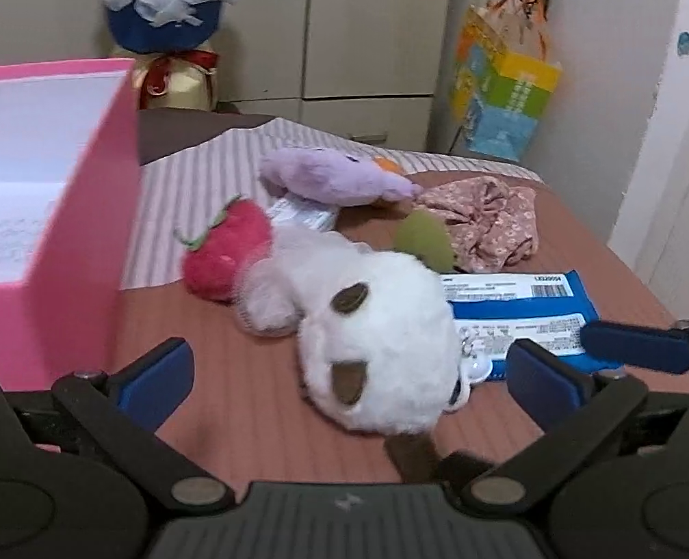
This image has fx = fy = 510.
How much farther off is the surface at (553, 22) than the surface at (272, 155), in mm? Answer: roughly 392 mm
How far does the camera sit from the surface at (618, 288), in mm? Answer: roughly 372 mm
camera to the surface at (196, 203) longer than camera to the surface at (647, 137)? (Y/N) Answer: N
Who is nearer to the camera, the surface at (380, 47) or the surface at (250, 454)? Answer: the surface at (250, 454)
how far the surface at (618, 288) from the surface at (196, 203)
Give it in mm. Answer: roughly 349 mm
